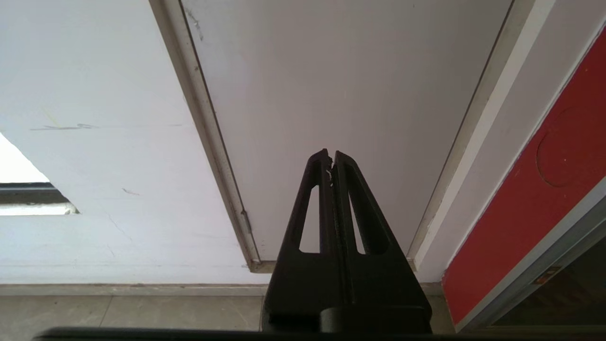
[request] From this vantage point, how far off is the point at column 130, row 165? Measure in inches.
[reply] Roughly 26.7 in from the viewpoint.
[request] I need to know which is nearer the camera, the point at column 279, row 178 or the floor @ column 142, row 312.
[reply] The closer one is the point at column 279, row 178.
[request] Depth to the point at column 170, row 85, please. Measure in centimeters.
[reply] I'd estimate 52.8 cm.
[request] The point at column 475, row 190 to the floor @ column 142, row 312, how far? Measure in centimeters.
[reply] About 119.8 cm, straight-line.
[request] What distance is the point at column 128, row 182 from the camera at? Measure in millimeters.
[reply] About 718 mm.
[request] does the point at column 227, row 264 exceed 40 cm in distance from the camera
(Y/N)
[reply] Y.
